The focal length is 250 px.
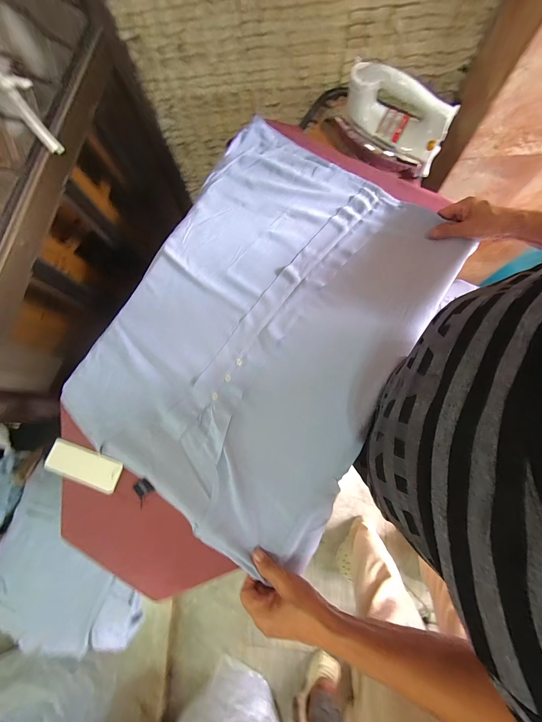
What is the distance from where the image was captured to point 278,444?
40.5 cm

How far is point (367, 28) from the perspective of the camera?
486 mm

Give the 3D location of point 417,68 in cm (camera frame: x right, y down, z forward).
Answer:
(31.6, -63.3, 53.8)

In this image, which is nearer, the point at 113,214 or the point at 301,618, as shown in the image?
the point at 301,618

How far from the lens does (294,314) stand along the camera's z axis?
1.471ft

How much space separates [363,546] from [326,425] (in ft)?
2.694

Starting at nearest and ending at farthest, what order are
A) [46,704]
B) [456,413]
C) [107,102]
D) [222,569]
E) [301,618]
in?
1. [456,413]
2. [301,618]
3. [222,569]
4. [107,102]
5. [46,704]

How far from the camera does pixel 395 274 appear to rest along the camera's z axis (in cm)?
44.9

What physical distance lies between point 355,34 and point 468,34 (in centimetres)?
21.8

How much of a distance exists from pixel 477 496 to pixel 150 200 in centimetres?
88.5

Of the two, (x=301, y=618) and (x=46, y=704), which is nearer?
(x=301, y=618)

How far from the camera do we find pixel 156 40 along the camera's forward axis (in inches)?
19.79

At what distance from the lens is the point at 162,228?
76.4 cm

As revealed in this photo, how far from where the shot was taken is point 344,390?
1.342ft

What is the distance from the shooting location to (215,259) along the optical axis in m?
0.472

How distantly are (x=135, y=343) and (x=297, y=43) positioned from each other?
2.247ft

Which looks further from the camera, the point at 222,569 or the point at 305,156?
the point at 305,156

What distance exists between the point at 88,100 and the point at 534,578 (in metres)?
0.798

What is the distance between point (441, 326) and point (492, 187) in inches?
27.12

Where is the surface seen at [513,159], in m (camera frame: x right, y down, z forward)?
(0.546, -0.454, 0.561)

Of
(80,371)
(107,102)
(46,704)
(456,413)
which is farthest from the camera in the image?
(46,704)

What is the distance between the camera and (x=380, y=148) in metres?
0.507

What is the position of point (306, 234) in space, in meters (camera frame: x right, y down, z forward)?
(0.068, -0.246, 0.486)
